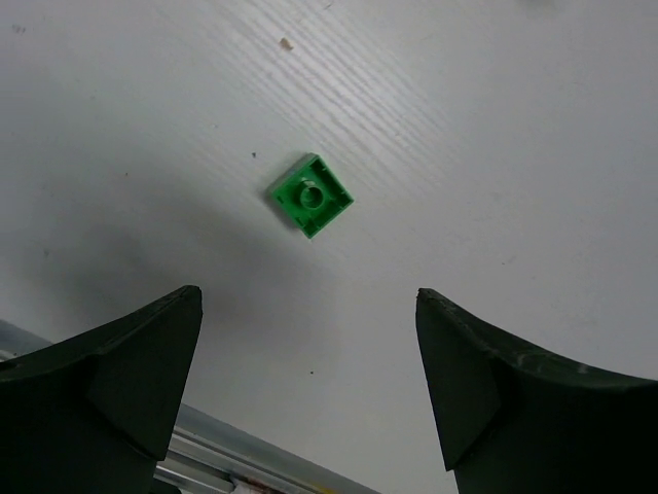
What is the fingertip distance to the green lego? Close to 83 mm.
